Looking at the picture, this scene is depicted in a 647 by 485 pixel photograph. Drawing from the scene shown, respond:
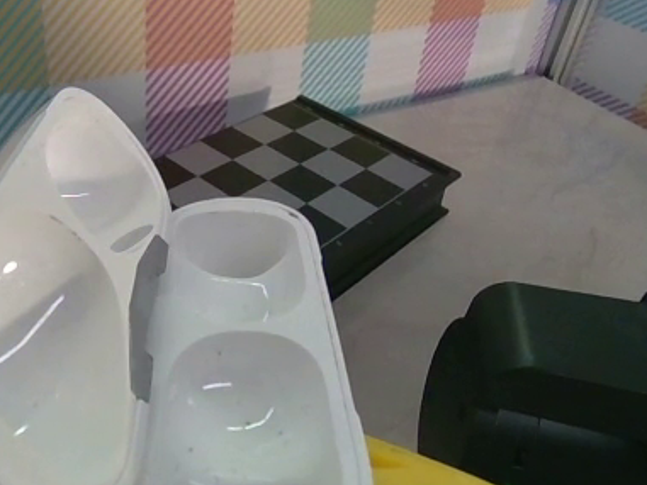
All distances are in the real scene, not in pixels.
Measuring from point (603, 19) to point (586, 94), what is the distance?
0.328ft

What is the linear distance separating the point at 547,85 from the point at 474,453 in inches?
30.53

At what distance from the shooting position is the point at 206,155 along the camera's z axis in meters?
0.548

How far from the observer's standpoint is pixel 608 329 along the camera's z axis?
0.197m

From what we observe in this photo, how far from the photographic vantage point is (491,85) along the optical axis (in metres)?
0.877

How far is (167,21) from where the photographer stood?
56.0 cm

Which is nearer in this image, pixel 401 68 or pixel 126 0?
pixel 126 0

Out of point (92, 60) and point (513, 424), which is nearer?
point (513, 424)

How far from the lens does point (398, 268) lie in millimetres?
538

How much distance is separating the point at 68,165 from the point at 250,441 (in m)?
0.038

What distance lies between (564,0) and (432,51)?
0.229m

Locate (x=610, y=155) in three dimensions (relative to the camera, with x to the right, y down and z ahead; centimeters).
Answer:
(30.4, -9.4, 75.1)

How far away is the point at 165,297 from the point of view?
0.074 m

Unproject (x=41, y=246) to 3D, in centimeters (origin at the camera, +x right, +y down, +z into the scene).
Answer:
(-2.7, 0.0, 6.1)

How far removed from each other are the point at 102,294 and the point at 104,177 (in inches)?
0.91

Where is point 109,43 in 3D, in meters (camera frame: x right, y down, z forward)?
(-0.180, -0.168, 0.538)

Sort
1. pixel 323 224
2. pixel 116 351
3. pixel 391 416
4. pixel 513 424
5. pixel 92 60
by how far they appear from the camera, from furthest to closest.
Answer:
pixel 92 60
pixel 323 224
pixel 391 416
pixel 513 424
pixel 116 351

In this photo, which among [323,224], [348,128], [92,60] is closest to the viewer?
[323,224]

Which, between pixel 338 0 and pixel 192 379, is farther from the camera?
pixel 338 0

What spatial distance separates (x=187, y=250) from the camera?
0.085m

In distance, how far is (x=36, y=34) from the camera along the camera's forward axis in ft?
1.621

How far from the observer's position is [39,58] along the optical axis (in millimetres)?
507
